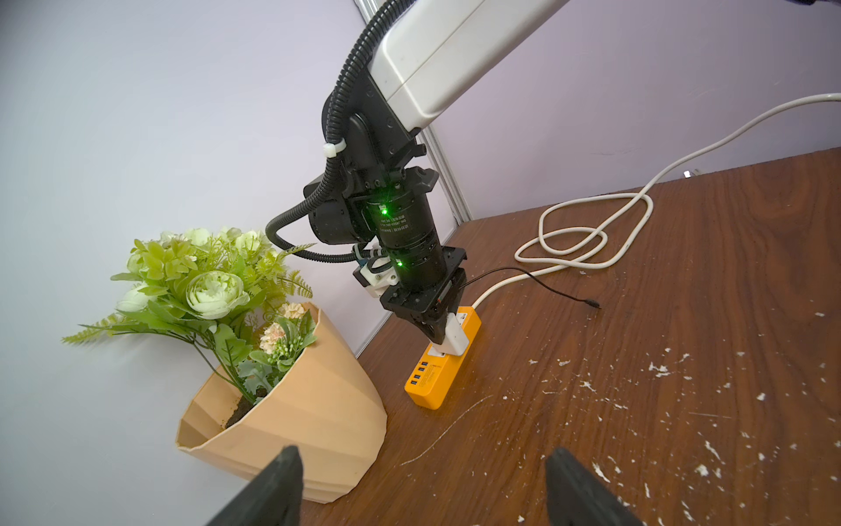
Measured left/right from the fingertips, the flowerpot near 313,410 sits 11 centimeters left.
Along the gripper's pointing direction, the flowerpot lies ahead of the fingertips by 16 centimeters.
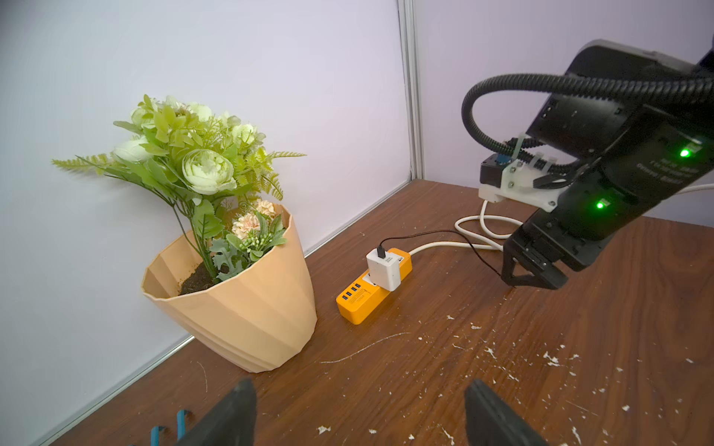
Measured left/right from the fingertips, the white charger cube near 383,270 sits 4 centimeters right.
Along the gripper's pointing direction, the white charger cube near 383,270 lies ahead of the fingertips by 27 centimeters.
